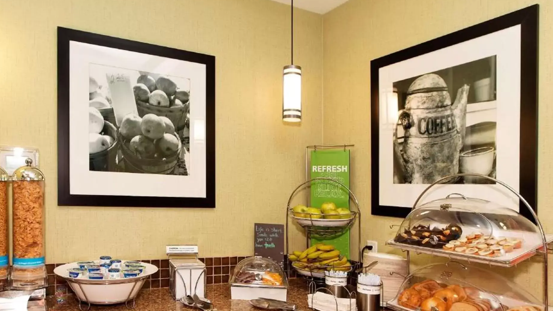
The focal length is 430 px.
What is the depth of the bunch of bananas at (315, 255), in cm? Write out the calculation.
Edges: (288, 257), (346, 257)
True size ≈ 32.9 cm
Size in pixels = 346 − 288 = 58 px
Depth = focal length × true size / size in pixels = 430 × 32.9 / 58 = 243.9 cm
